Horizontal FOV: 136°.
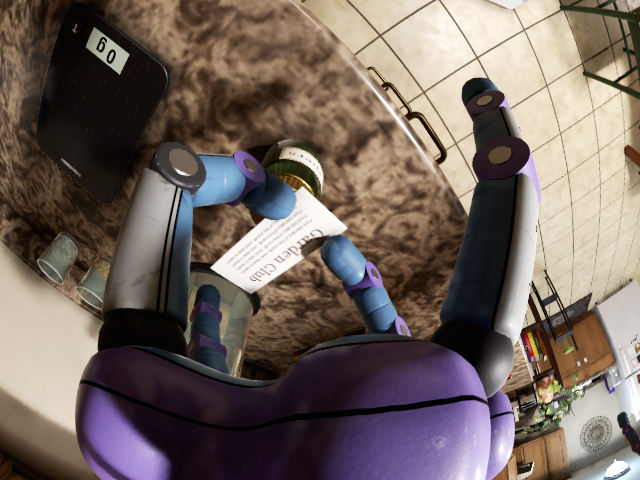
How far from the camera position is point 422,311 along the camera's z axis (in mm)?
443

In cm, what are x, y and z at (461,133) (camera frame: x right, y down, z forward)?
(66.5, -50.0, 107.7)

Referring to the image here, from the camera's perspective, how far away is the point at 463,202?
1.347 metres

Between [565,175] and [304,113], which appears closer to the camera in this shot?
[304,113]

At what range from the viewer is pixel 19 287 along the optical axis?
29.5 centimetres

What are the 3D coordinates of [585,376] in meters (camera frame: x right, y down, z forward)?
(3.272, 1.682, 1.833)

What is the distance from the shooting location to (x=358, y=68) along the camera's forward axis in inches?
7.67

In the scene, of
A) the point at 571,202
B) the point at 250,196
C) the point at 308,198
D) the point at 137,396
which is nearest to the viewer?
the point at 137,396

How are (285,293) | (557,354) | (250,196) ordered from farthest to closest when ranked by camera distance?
(557,354)
(285,293)
(250,196)

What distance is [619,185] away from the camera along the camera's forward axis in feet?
3.493

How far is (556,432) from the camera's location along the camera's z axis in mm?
1848

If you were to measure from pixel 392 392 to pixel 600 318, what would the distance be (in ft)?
13.894

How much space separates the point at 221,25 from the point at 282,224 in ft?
0.596

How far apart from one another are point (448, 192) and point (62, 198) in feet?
1.869

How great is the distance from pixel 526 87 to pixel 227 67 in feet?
4.459

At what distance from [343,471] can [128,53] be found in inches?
11.63

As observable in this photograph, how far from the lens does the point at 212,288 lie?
213mm

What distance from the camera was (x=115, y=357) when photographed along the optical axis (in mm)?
36

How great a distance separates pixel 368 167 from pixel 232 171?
0.182 meters

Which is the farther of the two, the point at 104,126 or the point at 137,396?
the point at 104,126

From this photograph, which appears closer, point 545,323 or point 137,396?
point 137,396

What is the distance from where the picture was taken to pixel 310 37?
0.176 m

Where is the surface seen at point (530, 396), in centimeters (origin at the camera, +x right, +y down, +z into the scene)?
(165.5, 123.0, 140.1)
